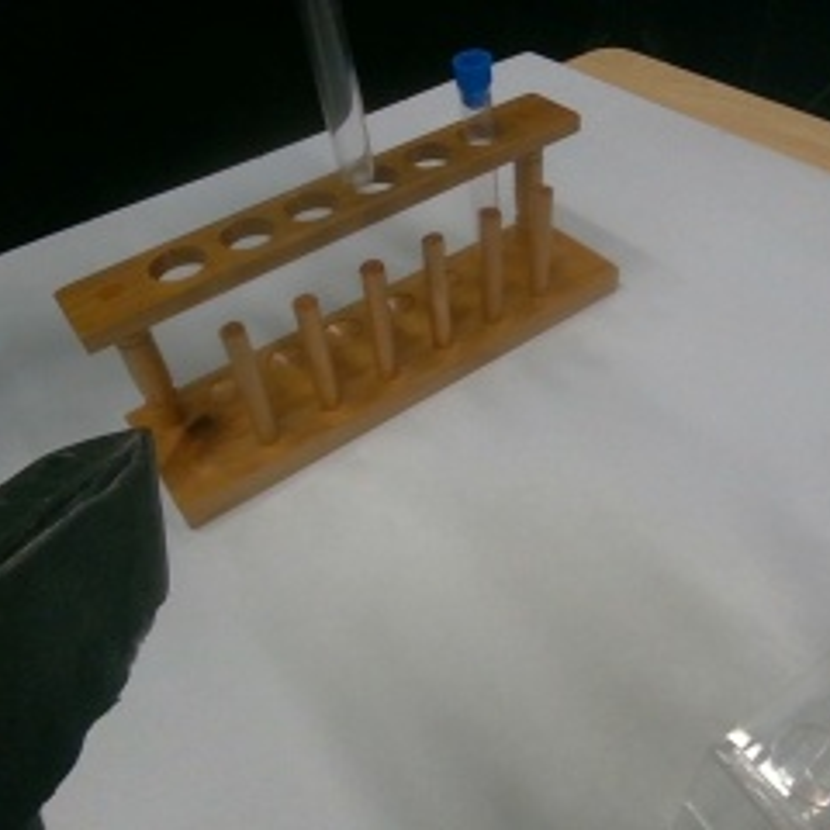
The object referred to as the wooden rack seen at column 299, row 392 is roughly 19 centimetres long.
Width-wise, the wooden rack seen at column 299, row 392 comes in at 10 centimetres.
Looking through the camera, the wooden rack seen at column 299, row 392 is about 33 centimetres away.
